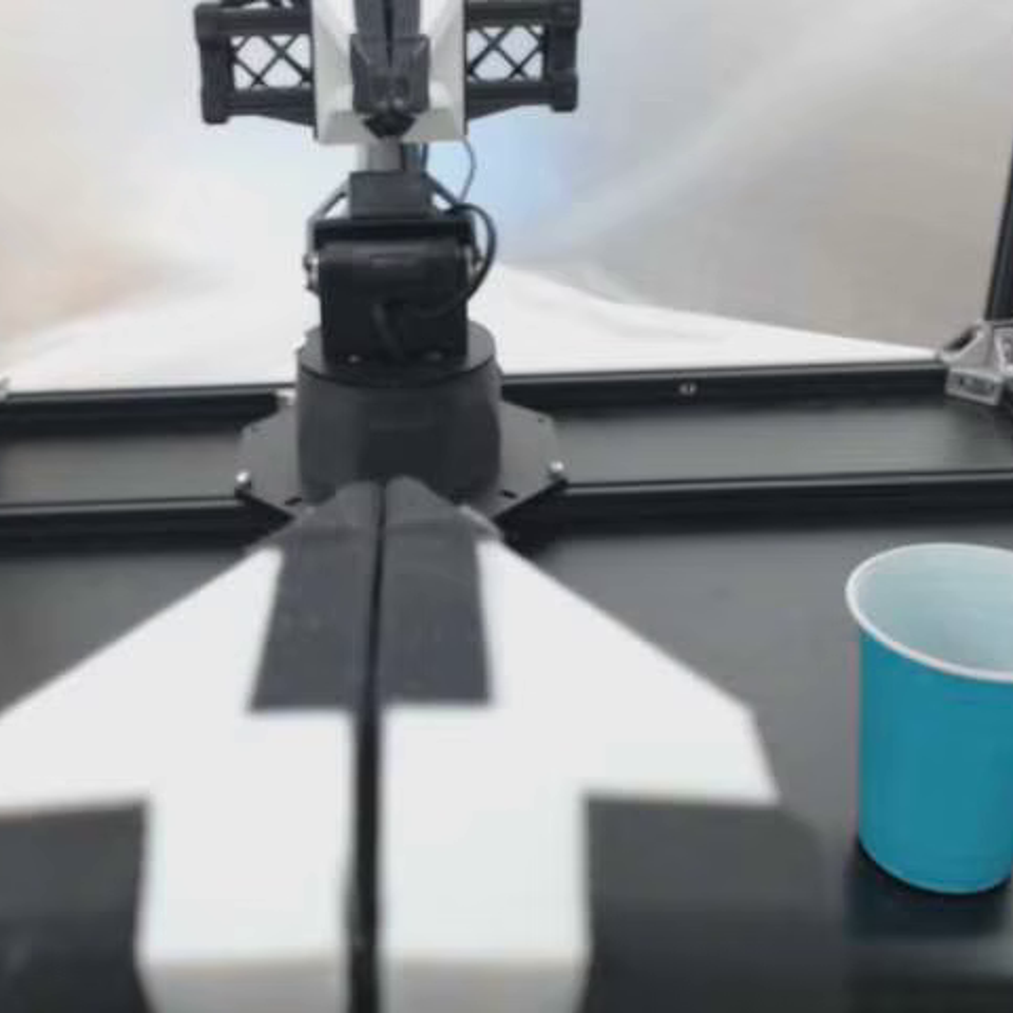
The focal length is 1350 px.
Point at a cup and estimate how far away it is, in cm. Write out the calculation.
Location: (959, 720)
Edge pixels: (944, 543), (944, 893)
Apparent span = 893 - 543 = 350 px
True span ≈ 14.0 cm
Distance from the camera = focal length * true span / apparent span = 1350 * 14.0 / 350 = 54.0 cm
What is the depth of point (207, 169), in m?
0.927
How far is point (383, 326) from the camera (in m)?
0.740
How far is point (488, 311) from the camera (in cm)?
99.1
